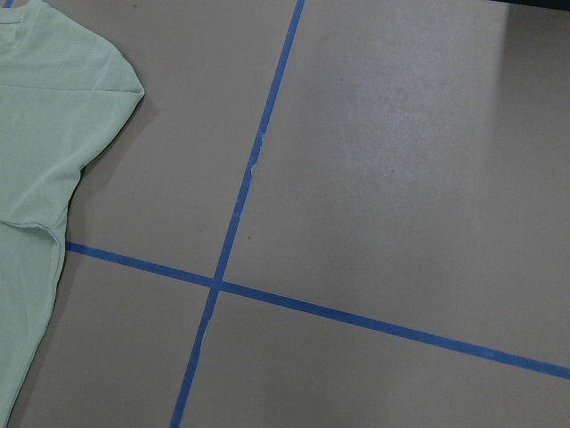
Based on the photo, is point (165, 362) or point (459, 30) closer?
point (165, 362)

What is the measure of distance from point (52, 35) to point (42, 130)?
0.451 feet

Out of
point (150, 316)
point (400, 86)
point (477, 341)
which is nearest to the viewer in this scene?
point (477, 341)

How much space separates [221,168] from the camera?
473mm

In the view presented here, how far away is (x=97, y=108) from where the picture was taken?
50.8cm

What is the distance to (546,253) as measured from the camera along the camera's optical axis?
1.361ft

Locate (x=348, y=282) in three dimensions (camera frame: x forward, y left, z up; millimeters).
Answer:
(428, -65, -72)

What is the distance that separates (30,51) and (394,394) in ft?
1.980

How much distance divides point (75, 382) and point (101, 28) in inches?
17.05

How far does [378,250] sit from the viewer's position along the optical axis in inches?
17.03

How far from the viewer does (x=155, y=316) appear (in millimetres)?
438

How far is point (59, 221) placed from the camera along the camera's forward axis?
1.515 feet

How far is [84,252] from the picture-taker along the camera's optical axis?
1.523 feet

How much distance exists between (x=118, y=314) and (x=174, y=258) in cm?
8.3

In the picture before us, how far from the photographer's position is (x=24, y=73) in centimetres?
53.2

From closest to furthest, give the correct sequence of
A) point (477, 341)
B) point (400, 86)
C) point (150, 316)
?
1. point (477, 341)
2. point (150, 316)
3. point (400, 86)

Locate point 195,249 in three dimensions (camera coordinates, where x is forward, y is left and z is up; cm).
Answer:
(45.3, 10.0, -4.0)

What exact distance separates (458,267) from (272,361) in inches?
8.29

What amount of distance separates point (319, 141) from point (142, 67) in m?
0.246

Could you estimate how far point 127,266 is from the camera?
455mm

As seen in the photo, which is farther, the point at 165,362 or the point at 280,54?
the point at 280,54

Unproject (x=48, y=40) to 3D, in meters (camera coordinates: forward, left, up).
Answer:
(0.541, 0.313, 0.227)

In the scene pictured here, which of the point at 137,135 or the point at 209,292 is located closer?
the point at 209,292
